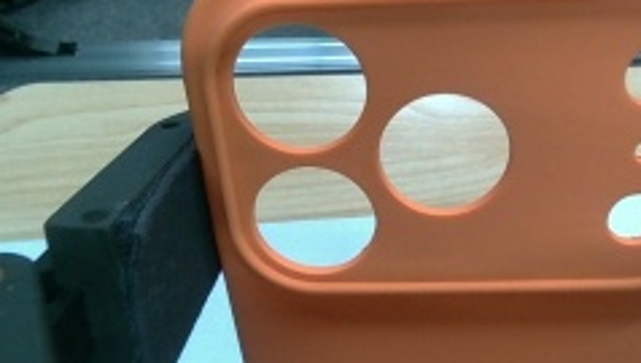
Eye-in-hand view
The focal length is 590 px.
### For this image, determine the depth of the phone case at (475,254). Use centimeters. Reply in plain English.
Estimated at 7.8 cm.

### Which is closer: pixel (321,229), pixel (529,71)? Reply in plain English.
pixel (529,71)

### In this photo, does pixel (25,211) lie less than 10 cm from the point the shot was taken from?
no

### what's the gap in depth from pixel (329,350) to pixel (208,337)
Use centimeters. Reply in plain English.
Around 15.1 cm deeper.

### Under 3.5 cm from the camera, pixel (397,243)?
no

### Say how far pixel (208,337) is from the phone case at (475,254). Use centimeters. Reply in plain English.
approx 17.8 cm

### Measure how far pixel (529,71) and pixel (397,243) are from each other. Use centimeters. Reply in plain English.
They're about 2.8 cm apart.

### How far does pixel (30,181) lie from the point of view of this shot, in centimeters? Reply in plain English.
Depth: 28.9 cm.

